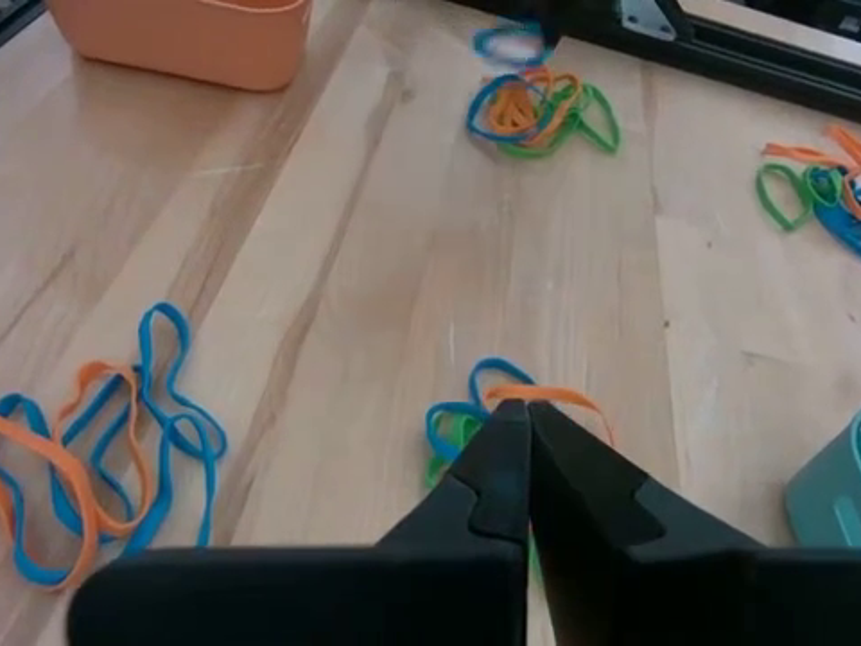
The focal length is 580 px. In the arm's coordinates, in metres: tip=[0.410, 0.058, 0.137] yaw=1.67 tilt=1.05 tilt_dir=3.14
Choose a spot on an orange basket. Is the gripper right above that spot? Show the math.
Orange basket: at (219, 42)
Where the gripper would land: (428, 610)
Offset right in the picture: about -0.144 m
Offset up in the picture: about 0.284 m
Picture right, in the arm's axes = (cos(yaw), sin(yaw)) = (cos(1.67), sin(1.67)) = (-0.099, 0.995)
Picture up, in the arm's axes = (-sin(yaw), cos(yaw)) = (-0.995, -0.099)
Move = offset right * picture right + offset up * picture up = -0.144 * (-0.099, 0.995) + 0.284 * (-0.995, -0.099) = (-0.268, -0.171) m
Target = tip + move = (0.410, 0.058) + (-0.268, -0.171) = (0.142, -0.113) m
Distance to move = sqrt((-0.268)^2 + (-0.171)^2) = 0.318 m
Lined up (within 0.02 m)? 0.318 >= 0.02, so no
